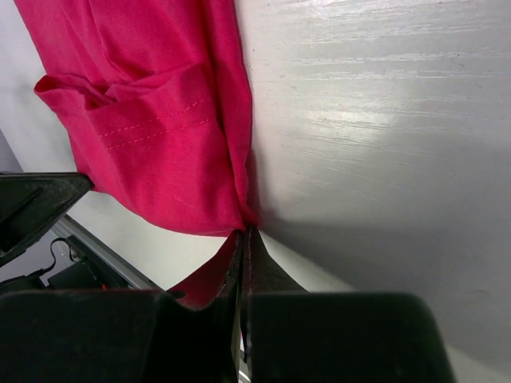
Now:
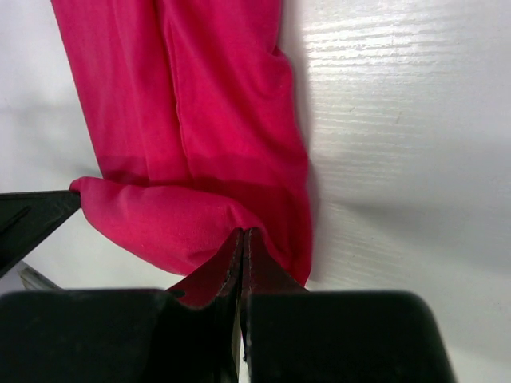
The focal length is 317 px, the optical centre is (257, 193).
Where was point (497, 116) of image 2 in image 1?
out of view
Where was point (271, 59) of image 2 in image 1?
moved
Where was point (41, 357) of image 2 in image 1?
on the gripper
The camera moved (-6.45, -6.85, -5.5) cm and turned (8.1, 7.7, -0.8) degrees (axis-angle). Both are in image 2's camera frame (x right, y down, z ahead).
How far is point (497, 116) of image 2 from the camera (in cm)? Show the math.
In image 1: out of view, so can't triangulate
Estimated depth ≈ 11.0 cm
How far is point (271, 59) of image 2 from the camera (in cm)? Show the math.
In image 1: it moved, so can't triangulate
Estimated depth ≈ 14.4 cm
